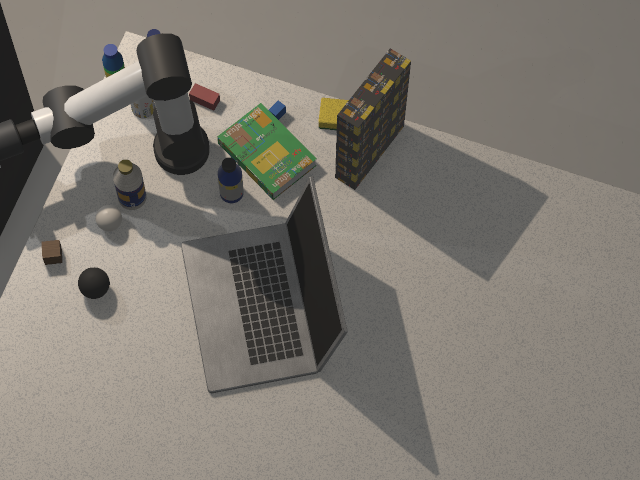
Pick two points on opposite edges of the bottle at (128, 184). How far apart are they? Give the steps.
Physical size ≈ 6.1 cm
Endpoints: (115, 187), (143, 181)
Size in the image = sqrt((143 - 115)^2 + (187 - 181)^2) = 29 px
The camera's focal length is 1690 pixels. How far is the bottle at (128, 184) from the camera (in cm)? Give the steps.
Distance from the camera = focal length * physical size / size in the image = 1690 * 6.1 / 29 = 355.5 cm
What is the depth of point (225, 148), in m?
3.697
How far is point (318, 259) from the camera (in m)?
3.429
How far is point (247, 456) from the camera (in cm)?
343.1
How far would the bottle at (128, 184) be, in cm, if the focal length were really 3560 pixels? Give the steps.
Distance from the camera = focal length * physical size / size in the image = 3560 * 6.1 / 29 = 748.8 cm
